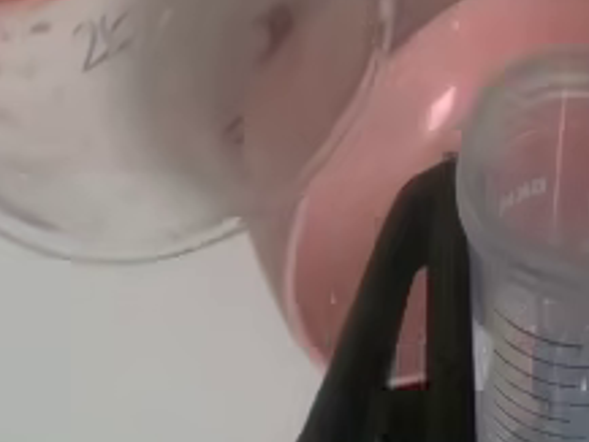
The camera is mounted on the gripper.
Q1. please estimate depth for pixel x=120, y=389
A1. 336 millimetres.

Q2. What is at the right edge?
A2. a clear tube with graduation lines

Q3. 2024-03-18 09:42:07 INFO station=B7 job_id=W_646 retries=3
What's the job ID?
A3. W_646

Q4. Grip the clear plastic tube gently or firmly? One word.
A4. Gently

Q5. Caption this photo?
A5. Gripper beside clear and pink containers

